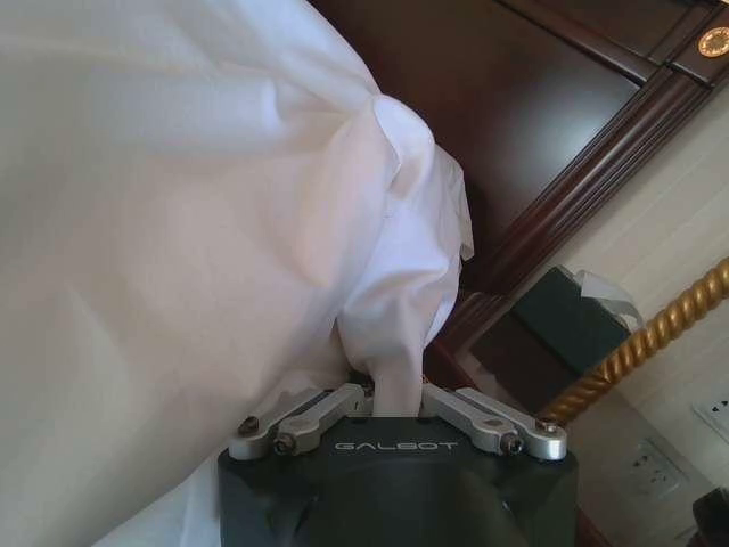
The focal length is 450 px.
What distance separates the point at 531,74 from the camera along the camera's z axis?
47.2 cm

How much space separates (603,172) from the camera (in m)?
0.457

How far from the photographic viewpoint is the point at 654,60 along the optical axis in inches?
16.73

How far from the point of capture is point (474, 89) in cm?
49.6

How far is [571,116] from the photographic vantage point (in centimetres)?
45.8

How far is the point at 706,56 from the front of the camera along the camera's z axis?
0.406 m

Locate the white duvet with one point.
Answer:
(171, 227)

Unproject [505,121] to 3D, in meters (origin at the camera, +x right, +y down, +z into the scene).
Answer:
(0.160, -0.170, 0.485)

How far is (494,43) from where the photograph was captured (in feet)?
1.605

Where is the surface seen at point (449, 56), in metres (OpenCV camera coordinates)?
(0.104, -0.253, 0.510)

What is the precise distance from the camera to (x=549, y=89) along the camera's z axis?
46.5 cm
